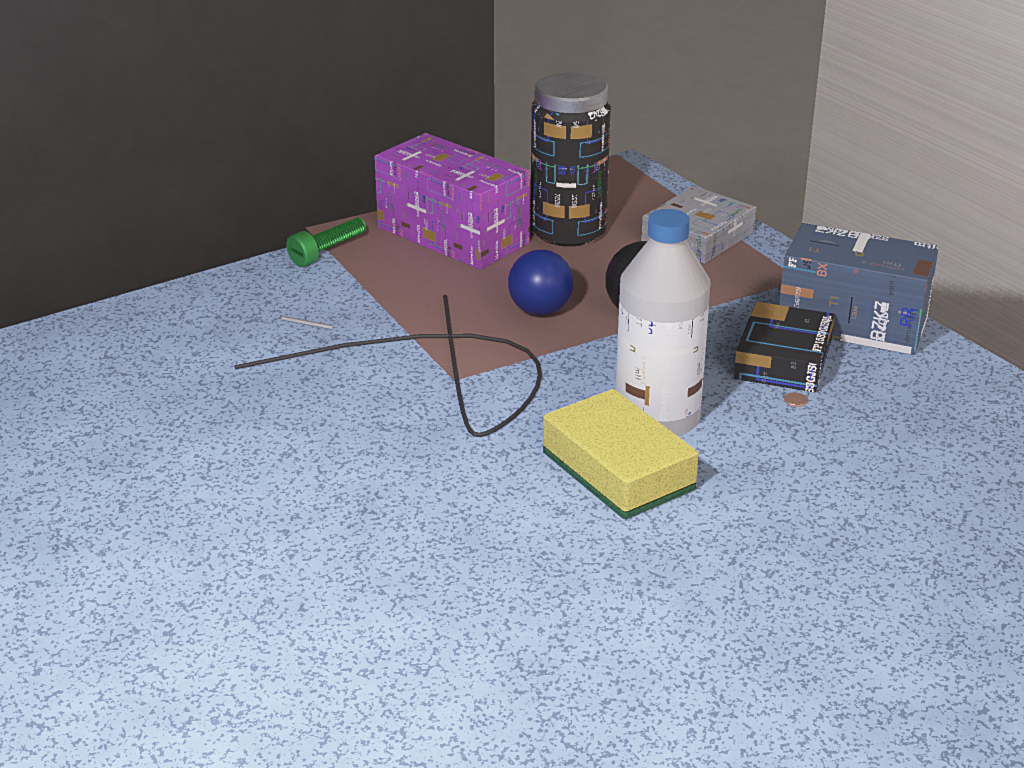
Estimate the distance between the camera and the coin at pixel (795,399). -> 1.27 metres.
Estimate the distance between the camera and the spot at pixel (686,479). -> 1.16 metres.
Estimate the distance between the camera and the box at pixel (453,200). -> 1.44 metres.
